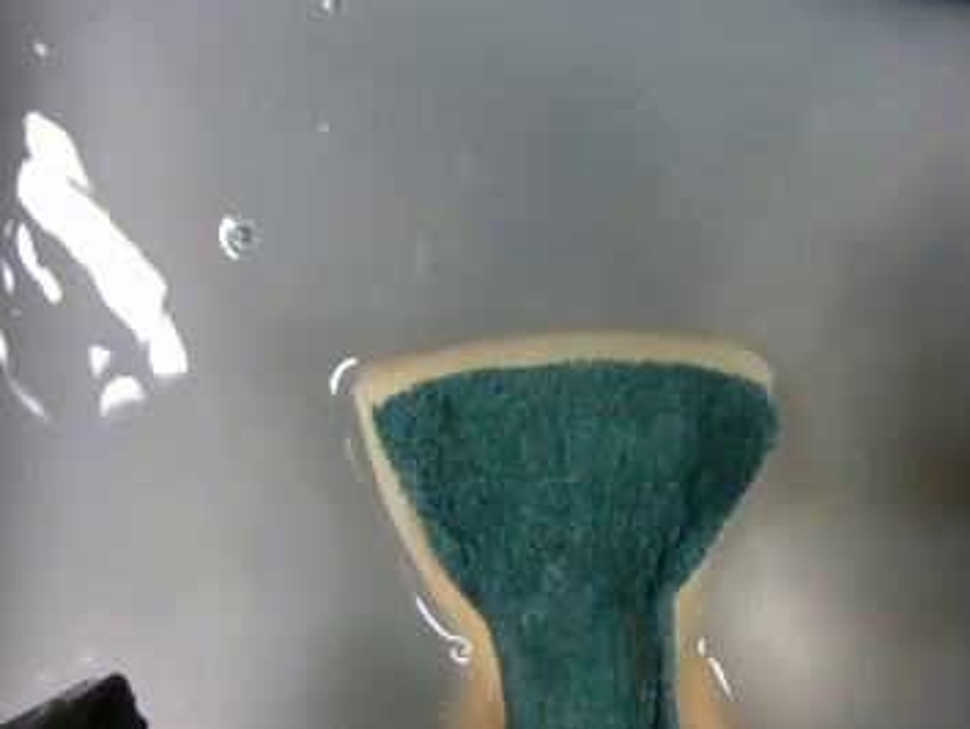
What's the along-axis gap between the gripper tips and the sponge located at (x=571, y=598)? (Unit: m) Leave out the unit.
0.014
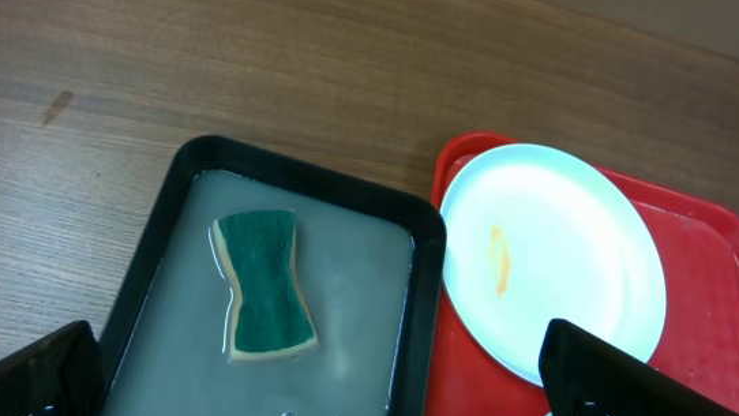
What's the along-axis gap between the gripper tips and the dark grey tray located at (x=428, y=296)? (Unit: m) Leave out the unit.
0.160
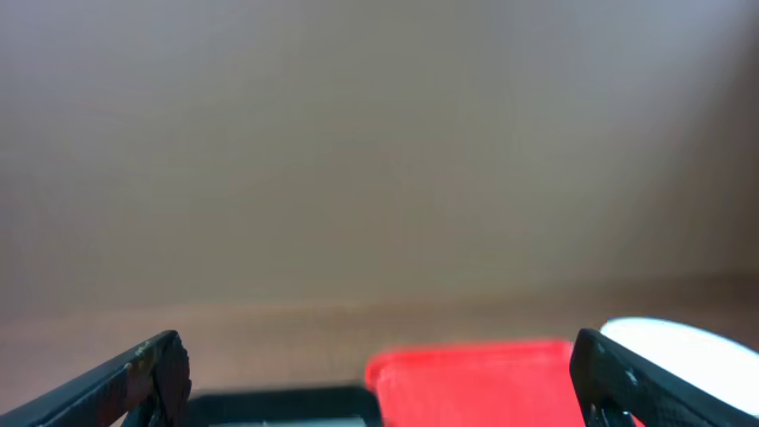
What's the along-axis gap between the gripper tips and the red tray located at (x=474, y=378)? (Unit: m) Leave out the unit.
0.254
